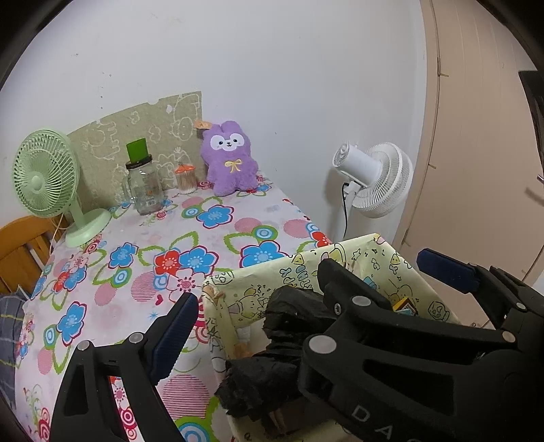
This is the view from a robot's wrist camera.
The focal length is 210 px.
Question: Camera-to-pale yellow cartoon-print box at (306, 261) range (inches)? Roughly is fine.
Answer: 8 in.

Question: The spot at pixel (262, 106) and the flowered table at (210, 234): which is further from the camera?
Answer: The spot at pixel (262, 106).

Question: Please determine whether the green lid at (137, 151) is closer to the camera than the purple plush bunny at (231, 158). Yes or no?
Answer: Yes.

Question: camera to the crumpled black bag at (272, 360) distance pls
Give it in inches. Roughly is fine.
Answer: 4 in.

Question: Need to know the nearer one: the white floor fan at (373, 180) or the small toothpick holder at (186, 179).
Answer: The small toothpick holder.

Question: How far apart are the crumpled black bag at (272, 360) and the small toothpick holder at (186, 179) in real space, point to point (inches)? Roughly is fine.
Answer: 21 in.

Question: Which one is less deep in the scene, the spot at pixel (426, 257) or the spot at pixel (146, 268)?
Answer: The spot at pixel (426, 257).

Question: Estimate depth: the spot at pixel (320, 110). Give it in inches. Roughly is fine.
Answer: 25 in.

